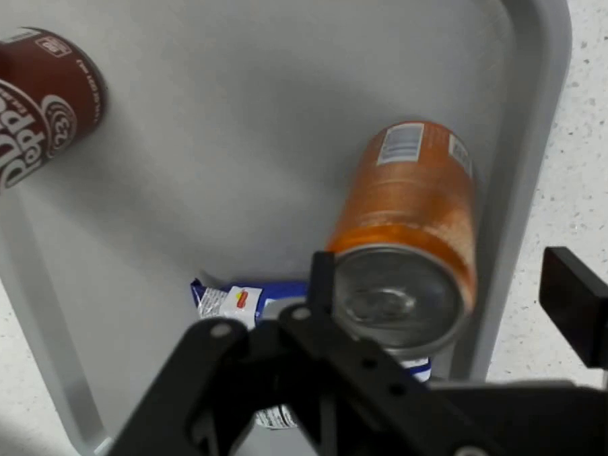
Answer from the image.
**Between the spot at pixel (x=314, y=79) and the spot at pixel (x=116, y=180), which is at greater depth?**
the spot at pixel (x=116, y=180)

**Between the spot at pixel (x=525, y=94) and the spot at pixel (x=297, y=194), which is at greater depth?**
the spot at pixel (x=297, y=194)

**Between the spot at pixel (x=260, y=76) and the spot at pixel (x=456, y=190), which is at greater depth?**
the spot at pixel (x=260, y=76)

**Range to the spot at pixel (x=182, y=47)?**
around 238 mm

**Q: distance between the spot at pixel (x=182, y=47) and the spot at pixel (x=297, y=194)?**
around 90 mm

